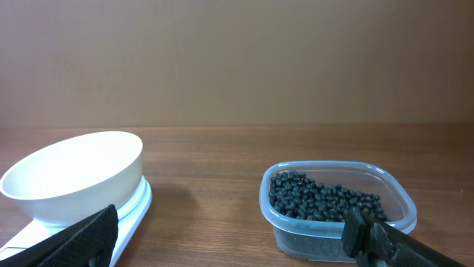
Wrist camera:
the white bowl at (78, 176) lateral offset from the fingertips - 252 mm to the left
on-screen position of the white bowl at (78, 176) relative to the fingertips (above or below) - Above
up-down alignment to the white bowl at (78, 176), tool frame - 151 mm down
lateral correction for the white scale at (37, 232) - Left
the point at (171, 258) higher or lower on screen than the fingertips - Lower
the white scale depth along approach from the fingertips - 159 mm
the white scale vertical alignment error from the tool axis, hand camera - 180 mm down
